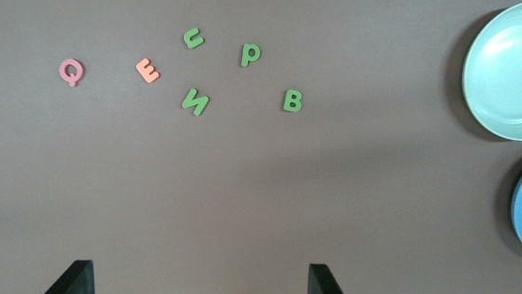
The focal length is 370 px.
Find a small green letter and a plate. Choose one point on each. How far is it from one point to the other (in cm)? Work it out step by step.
Small green letter: at (252, 51), depth ≈ 53.1 cm
Plate: at (491, 79), depth ≈ 53.7 cm
Difference in the image plane ≈ 36.0 cm
Depth difference = 53.7 - 53.1 = 0.6 cm
Straight-line distance = √(difference in the image plane² + depth difference²) = √(36.0² + 0.6²) = 36.0 cm
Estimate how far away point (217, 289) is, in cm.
58.4
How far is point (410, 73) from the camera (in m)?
0.539
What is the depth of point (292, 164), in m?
0.556
